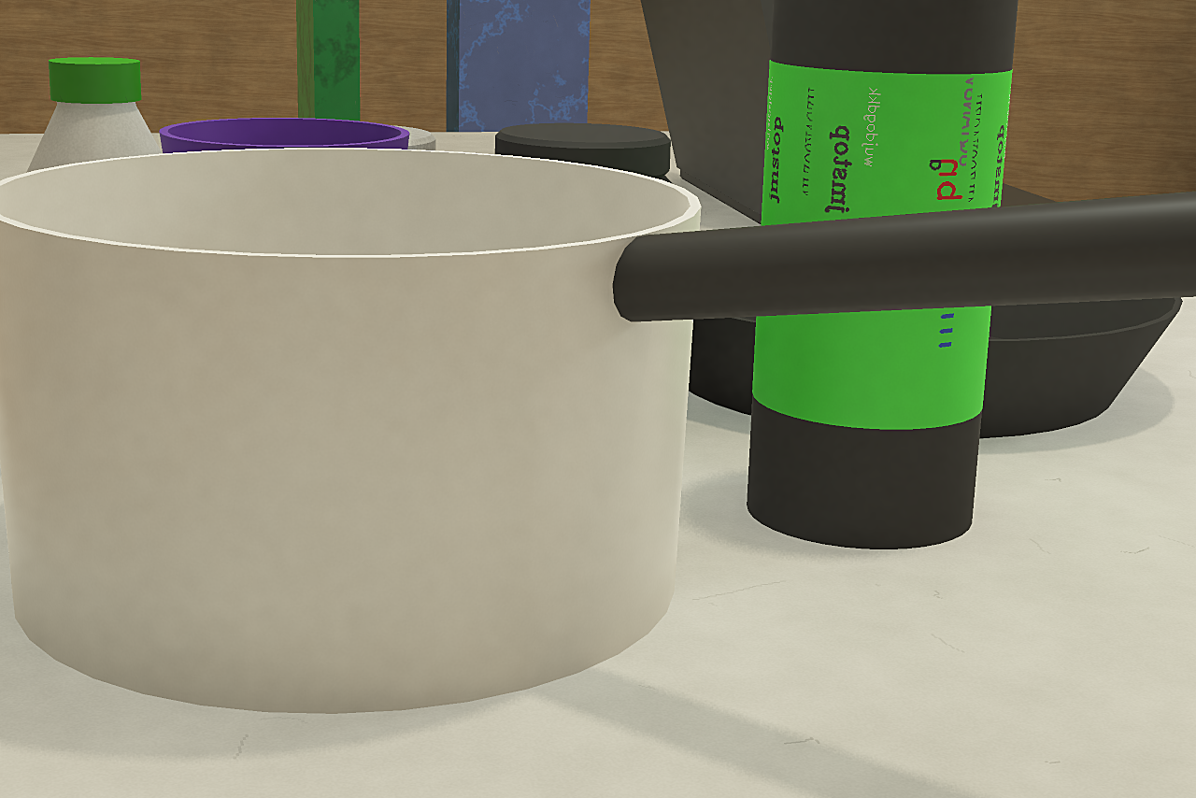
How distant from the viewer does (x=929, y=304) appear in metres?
0.393

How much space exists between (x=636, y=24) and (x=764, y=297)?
10.706 feet

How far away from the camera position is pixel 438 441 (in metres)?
0.418

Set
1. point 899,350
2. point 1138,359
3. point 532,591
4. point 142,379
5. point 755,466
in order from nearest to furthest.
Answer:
1. point 142,379
2. point 532,591
3. point 899,350
4. point 755,466
5. point 1138,359

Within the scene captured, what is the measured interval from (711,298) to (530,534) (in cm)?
7.5

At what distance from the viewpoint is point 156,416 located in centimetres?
41.6

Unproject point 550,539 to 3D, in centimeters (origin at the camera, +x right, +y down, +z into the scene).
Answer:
(-1.2, 3.6, 44.2)

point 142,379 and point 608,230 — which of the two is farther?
point 608,230

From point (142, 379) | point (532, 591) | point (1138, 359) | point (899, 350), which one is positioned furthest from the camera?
point (1138, 359)

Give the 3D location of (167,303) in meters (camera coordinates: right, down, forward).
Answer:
(-0.100, -0.022, 0.406)

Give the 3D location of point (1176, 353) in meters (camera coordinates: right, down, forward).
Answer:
(0.277, -0.022, 0.836)

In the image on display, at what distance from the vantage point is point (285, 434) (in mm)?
411

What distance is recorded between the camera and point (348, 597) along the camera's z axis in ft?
1.391

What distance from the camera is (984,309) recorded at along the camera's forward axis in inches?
21.89

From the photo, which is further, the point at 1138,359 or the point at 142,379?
the point at 1138,359

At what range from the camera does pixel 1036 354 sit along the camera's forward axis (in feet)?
2.161

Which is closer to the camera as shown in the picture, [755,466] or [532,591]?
[532,591]

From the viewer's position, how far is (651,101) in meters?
3.627

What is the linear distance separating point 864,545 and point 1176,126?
3238mm

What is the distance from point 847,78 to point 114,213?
232 mm

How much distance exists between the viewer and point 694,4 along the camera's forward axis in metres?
1.174

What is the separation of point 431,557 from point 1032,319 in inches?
18.93

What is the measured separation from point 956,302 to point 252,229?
278 millimetres
